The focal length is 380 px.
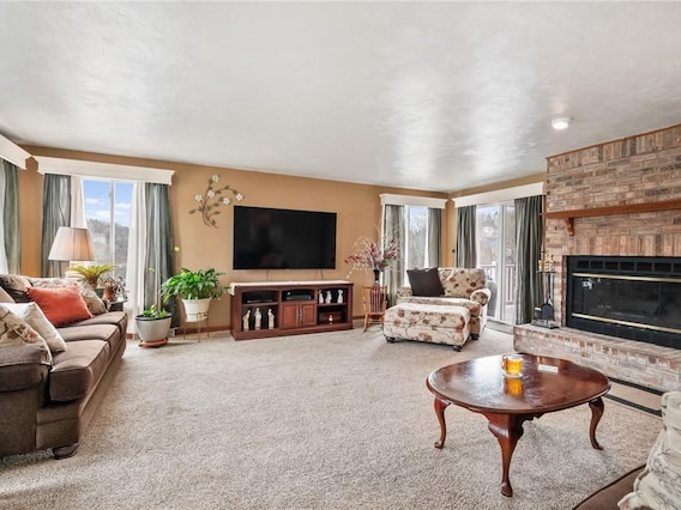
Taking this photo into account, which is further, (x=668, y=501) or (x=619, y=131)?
(x=619, y=131)

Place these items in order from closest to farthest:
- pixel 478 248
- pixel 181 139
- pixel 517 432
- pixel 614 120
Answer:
pixel 517 432, pixel 614 120, pixel 181 139, pixel 478 248

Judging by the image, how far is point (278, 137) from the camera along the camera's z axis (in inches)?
155

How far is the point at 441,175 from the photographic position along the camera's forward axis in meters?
5.58

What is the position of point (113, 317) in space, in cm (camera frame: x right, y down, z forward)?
(-214, 60, 367)

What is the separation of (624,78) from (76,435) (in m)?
4.00

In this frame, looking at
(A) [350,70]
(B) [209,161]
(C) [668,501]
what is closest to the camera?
(C) [668,501]

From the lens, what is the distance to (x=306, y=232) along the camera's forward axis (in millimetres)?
5881

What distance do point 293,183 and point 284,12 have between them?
399 cm

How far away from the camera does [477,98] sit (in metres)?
2.85

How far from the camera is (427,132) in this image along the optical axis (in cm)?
367

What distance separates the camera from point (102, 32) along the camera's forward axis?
2144 millimetres

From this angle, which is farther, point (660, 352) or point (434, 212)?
point (434, 212)

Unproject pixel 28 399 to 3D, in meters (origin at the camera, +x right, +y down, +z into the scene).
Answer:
(-1.66, 0.77, 2.08)

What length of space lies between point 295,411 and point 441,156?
3.31m

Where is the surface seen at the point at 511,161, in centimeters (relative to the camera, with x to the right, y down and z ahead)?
(215, -118, 467)

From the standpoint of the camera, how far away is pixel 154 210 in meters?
5.00

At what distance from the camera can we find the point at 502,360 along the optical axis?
240 cm

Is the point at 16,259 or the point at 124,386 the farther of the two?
the point at 16,259

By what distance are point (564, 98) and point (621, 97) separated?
40cm

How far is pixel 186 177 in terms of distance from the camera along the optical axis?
206 inches

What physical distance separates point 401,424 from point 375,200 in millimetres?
4471

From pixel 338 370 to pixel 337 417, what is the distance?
41.0 inches
